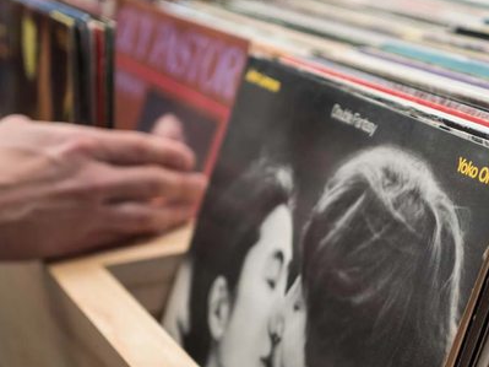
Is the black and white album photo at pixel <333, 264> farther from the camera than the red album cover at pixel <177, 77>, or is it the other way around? The red album cover.
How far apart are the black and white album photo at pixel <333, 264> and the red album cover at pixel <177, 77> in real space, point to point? 44.2 cm.
